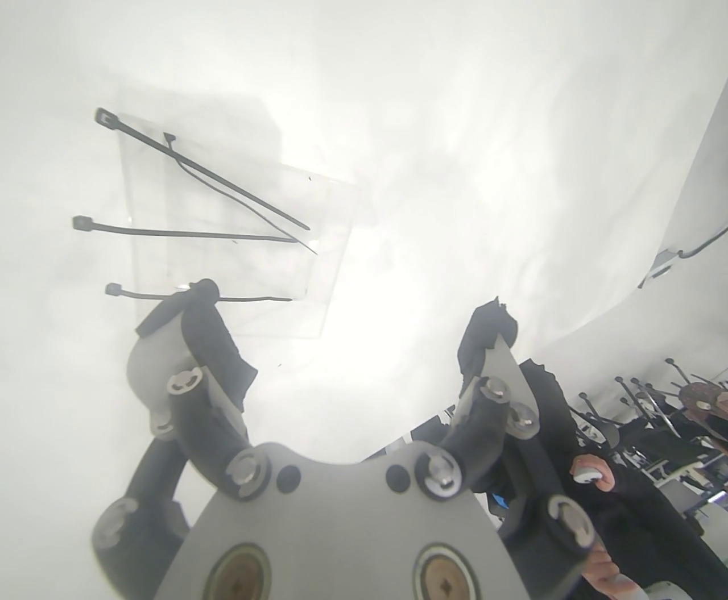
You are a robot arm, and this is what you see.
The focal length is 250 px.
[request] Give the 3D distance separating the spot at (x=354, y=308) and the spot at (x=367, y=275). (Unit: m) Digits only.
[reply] 0.031
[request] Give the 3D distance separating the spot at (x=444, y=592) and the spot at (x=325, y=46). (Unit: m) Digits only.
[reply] 0.195
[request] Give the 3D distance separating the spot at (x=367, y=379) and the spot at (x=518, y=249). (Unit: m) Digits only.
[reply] 0.194
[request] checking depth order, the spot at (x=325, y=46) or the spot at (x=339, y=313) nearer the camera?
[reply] spot at (x=325, y=46)
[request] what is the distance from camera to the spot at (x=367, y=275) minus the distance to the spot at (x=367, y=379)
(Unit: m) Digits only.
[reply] -0.064
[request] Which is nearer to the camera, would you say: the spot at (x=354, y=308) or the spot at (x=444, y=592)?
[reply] spot at (x=444, y=592)
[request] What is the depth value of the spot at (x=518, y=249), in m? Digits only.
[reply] 0.237
